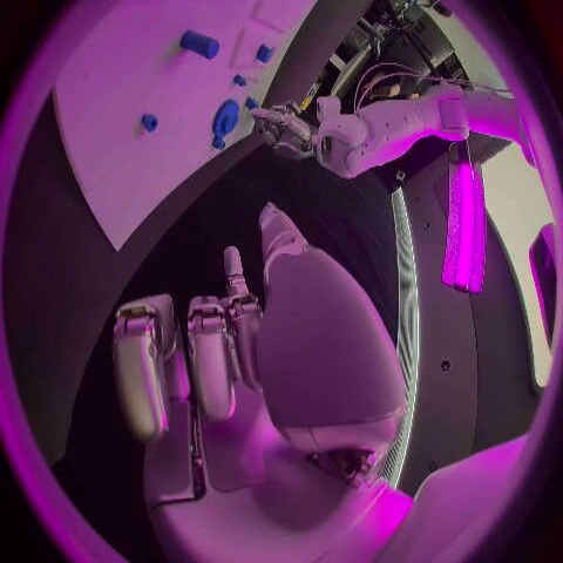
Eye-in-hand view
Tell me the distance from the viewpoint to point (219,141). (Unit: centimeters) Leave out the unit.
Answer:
24.5
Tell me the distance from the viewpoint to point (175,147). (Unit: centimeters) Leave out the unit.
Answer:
17.0
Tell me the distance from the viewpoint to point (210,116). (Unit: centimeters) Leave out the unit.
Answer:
19.0
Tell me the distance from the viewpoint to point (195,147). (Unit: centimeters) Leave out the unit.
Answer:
21.2
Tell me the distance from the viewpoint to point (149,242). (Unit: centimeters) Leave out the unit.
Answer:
25.2
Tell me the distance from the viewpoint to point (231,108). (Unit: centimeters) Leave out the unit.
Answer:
20.4
